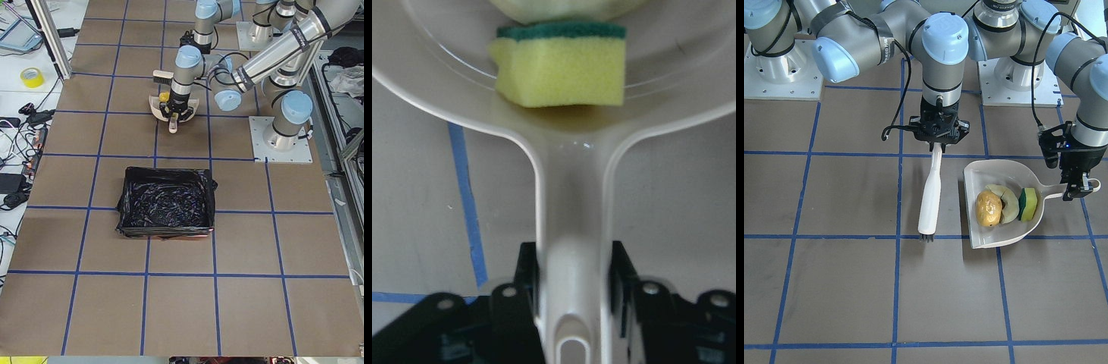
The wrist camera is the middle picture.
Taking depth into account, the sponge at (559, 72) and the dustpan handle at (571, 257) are 3 in apart.
